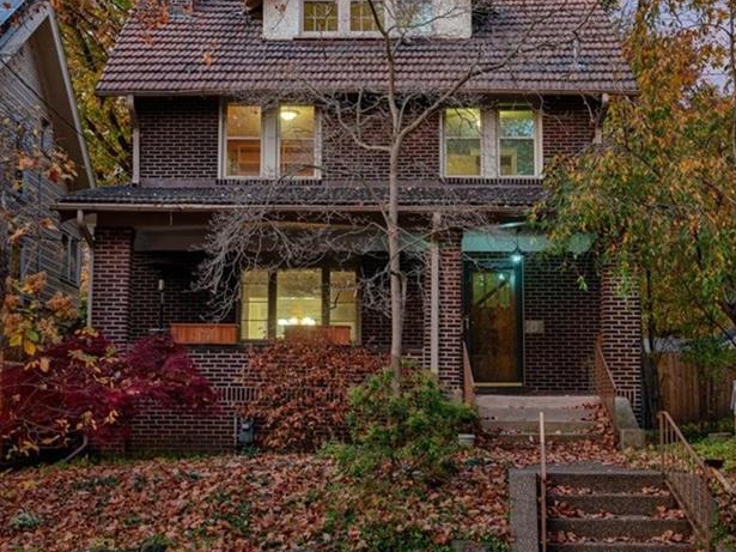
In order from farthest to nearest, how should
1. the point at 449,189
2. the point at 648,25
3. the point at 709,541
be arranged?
the point at 449,189 > the point at 648,25 > the point at 709,541

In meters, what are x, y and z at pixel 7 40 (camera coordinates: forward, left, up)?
(22.28, 7.12, 4.66)

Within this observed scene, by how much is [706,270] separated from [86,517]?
8.49 meters

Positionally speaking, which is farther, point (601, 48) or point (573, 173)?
point (601, 48)

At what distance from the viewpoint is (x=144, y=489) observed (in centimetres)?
1379

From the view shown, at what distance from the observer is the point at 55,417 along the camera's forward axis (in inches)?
628

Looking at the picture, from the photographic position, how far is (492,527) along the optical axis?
11.8 m

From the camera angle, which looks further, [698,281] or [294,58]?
[294,58]

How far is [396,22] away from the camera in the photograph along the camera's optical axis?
17758mm

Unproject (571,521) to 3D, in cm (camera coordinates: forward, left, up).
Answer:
(1190, -215, -259)

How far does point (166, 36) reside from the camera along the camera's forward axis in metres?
21.1

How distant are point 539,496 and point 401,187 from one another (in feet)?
28.6

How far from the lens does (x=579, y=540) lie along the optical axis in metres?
11.8

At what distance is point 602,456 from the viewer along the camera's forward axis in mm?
15414

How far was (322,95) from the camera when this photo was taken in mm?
18096

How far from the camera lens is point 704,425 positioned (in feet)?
70.2

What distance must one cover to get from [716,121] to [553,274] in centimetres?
529

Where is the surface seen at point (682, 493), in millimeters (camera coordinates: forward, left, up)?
(12189, -3399, -2352)

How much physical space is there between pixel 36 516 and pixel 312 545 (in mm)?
3460

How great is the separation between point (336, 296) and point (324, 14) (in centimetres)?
543

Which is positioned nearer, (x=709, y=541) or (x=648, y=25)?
(x=709, y=541)

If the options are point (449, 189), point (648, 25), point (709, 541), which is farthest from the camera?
point (449, 189)

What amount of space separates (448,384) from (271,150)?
5.67m
